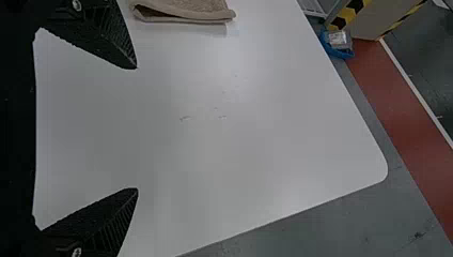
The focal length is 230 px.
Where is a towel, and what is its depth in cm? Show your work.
Location: (206, 12)
Edges: (131, 11), (233, 11)
Size in pixels = 233 - 131 = 102 px
Real size ≈ 16.0 cm
Depth = focal length · real size / size in pixels = 230 · 16.0 / 102 = 36.1 cm
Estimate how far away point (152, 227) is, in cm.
21.4
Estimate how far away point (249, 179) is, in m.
0.274
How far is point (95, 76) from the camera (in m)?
0.258
